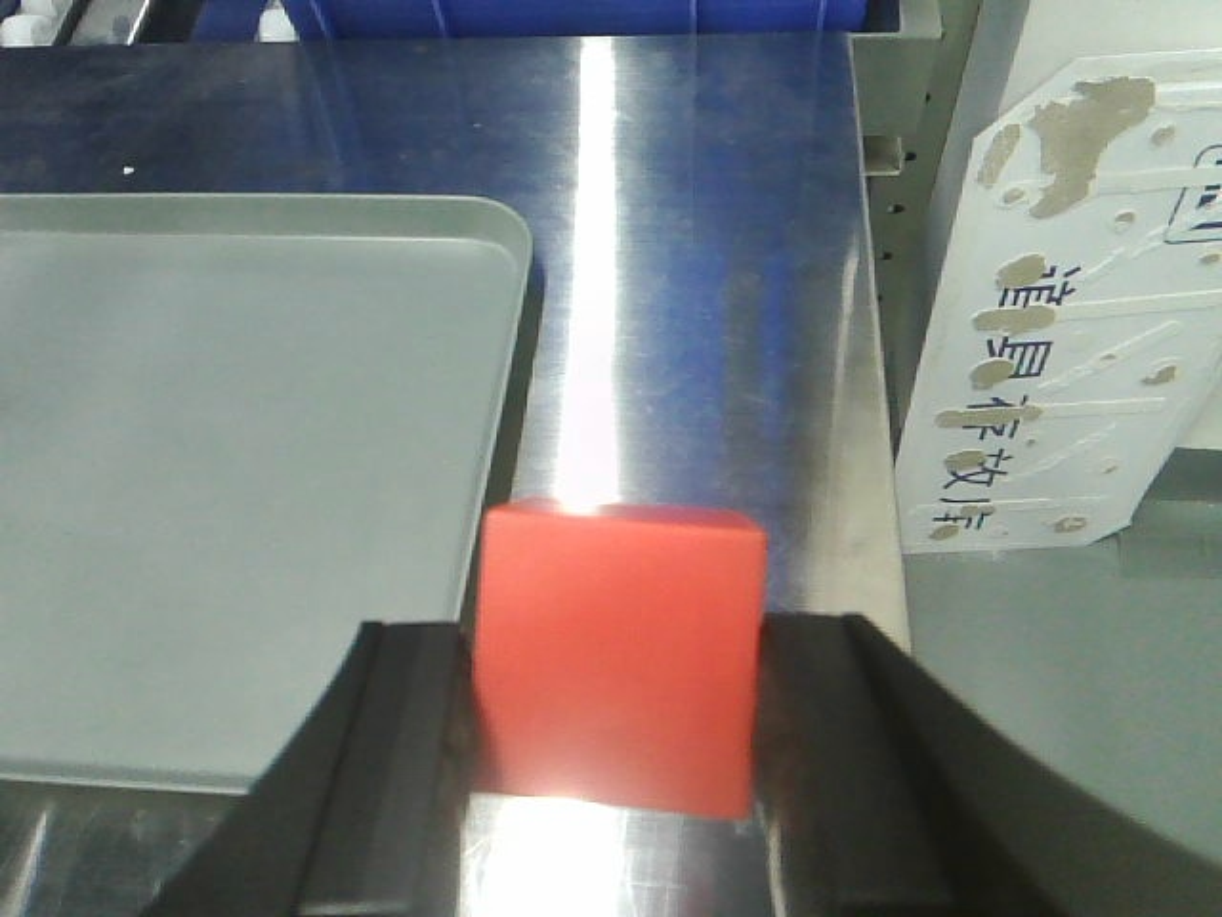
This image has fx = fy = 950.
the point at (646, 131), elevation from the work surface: 0.0 centimeters
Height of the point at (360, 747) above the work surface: 19.3 centimeters
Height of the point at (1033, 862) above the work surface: 20.5 centimeters
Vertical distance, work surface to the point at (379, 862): 20.1 centimeters
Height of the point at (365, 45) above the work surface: 0.0 centimeters
